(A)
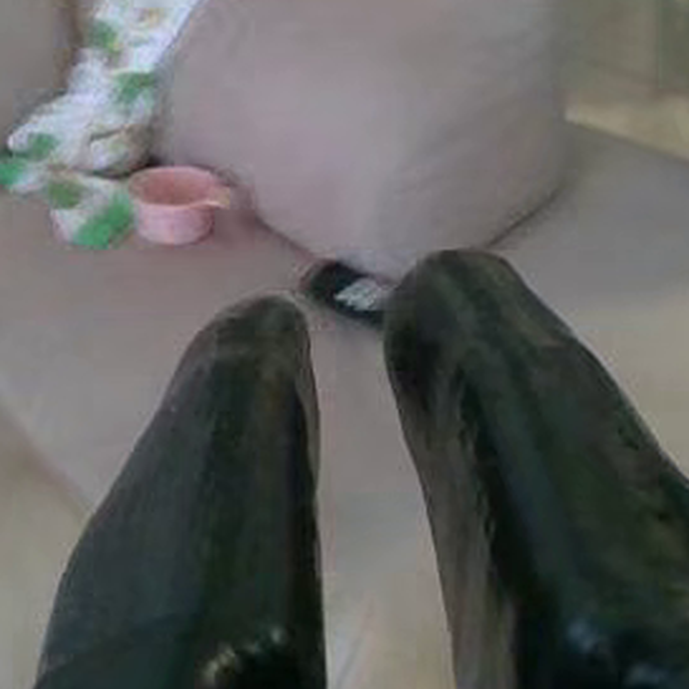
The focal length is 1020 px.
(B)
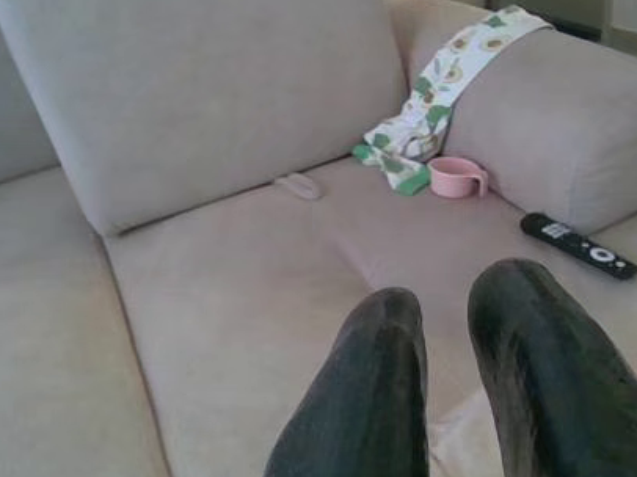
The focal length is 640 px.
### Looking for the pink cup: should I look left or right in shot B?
right

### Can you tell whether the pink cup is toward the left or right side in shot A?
left

